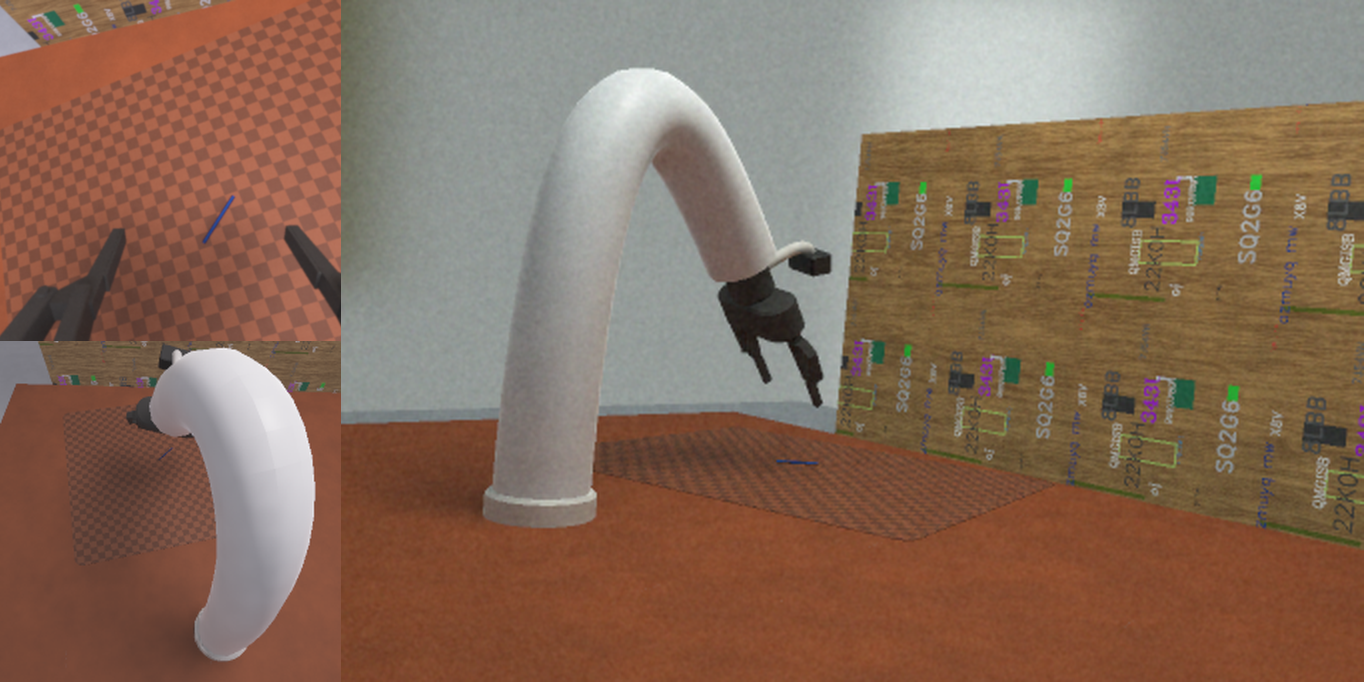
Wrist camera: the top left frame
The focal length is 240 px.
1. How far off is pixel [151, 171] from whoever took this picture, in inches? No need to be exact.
I'd estimate 10 inches.
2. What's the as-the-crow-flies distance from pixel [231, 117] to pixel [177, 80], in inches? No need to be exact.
approx 3 inches
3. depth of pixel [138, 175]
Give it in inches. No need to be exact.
It's about 10 inches away.
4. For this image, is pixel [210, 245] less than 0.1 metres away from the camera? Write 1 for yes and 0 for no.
0
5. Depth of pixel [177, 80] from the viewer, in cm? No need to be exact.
Estimated at 27 centimetres.
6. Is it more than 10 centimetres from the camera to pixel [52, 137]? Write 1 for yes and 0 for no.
1
